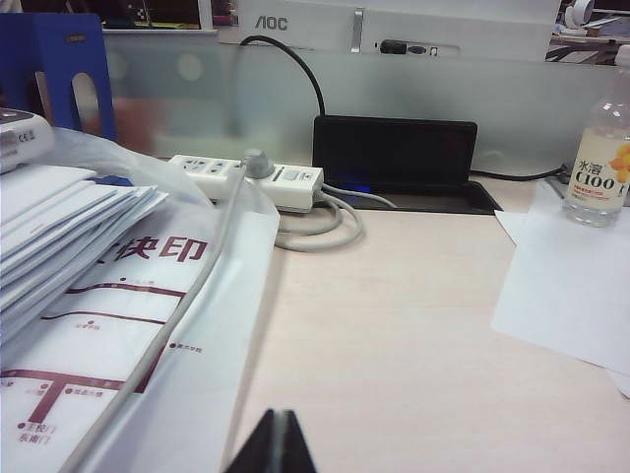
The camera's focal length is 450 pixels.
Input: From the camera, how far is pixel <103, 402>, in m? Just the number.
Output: 0.263
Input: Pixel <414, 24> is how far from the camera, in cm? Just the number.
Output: 74.9
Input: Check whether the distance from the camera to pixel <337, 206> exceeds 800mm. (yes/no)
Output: No
